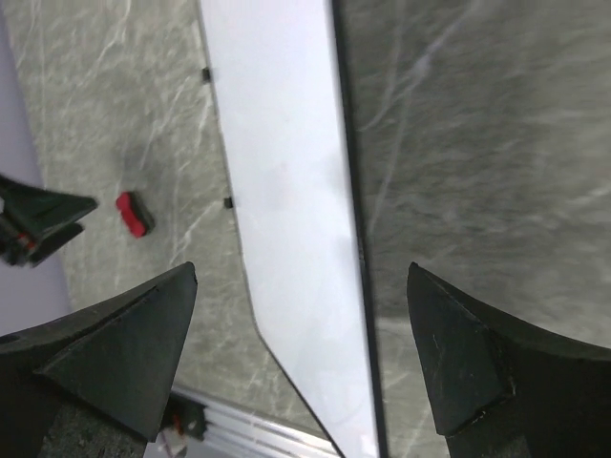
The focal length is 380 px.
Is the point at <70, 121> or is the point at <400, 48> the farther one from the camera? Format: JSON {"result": "point at <70, 121>"}
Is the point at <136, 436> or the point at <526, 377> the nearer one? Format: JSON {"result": "point at <526, 377>"}
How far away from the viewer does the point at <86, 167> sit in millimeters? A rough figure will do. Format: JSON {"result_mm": 638}
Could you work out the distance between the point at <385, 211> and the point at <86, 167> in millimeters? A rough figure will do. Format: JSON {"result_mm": 534}
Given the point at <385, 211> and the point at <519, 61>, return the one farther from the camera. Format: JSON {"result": "point at <385, 211>"}
